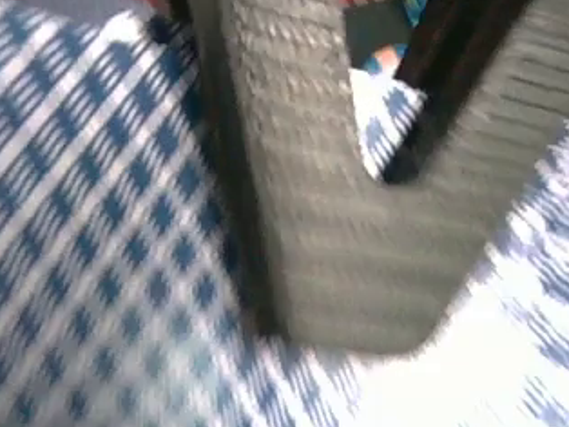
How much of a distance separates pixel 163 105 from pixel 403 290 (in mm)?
27

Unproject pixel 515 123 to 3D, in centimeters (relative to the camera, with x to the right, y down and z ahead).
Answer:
(2.0, -0.8, 6.2)

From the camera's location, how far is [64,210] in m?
0.061

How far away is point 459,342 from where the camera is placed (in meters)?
0.068

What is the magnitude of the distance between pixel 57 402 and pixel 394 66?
9.21 inches

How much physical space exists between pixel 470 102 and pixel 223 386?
32 mm

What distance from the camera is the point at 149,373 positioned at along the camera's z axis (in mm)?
58

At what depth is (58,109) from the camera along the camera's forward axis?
6.2cm

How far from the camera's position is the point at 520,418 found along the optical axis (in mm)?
68

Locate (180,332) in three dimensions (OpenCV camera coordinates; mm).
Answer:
(-9, 10, 60)

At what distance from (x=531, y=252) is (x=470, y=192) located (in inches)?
0.57

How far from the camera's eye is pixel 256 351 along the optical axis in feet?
0.201

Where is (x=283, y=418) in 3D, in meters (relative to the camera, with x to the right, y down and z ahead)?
(0.000, 0.018, 0.059)

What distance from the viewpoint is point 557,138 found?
0.207 ft

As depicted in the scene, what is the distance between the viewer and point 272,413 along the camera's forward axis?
5.9 centimetres

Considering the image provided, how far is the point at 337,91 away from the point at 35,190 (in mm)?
27

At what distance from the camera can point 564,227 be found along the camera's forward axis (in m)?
0.073
